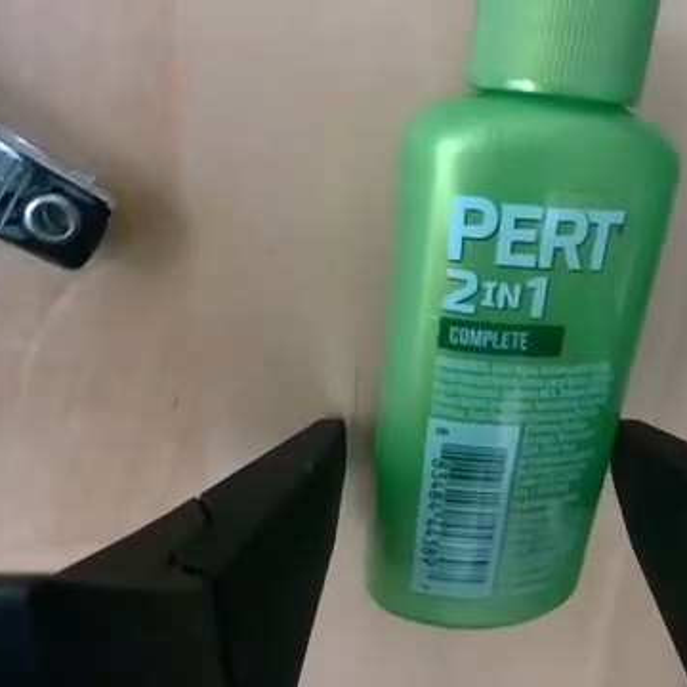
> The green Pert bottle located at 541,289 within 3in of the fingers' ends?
Yes.
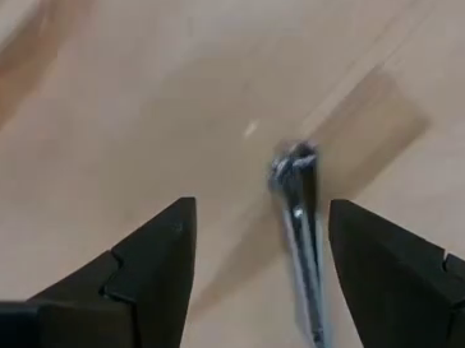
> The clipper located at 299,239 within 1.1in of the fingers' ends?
No.
